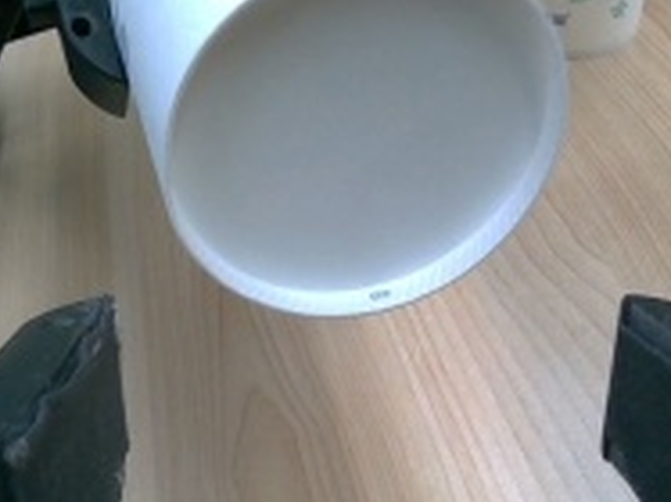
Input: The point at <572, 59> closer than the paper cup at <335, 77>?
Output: No.
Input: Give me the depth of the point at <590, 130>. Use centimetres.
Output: 32.8 centimetres.
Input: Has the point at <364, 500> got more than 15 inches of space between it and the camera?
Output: No.
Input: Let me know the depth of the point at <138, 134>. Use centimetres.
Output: 39.0 centimetres.
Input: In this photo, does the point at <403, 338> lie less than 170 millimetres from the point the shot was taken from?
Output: No.
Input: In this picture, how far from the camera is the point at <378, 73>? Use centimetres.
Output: 10.4 centimetres.
